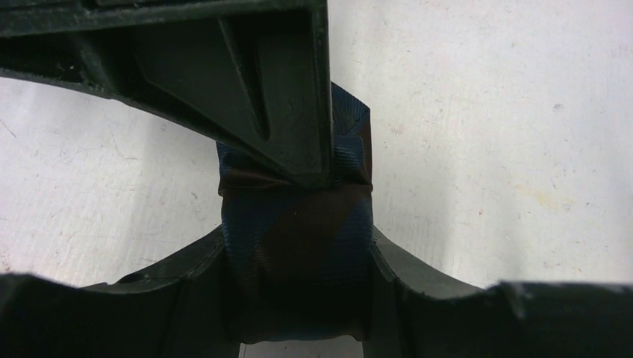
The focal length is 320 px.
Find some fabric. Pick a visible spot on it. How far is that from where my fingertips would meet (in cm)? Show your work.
Where the fingertips would meet: at (303, 219), depth ≈ 14.9 cm
Fabric: at (297, 229), depth ≈ 10.0 cm
Ahead = object depth - fingertip depth = 10.0 - 14.9 = -4.9 cm
Right of the fingertips ≈ 0.0 cm
Down from the fingertips ≈ -0.3 cm
Total distance = sqrt(ahead^2 + right^2 + down^2) = sqrt((-4.9)^2 + 0.0^2 + (-0.3)^2) = 4.9 cm
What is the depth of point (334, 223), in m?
0.101
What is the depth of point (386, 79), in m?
0.175
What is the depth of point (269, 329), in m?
0.103
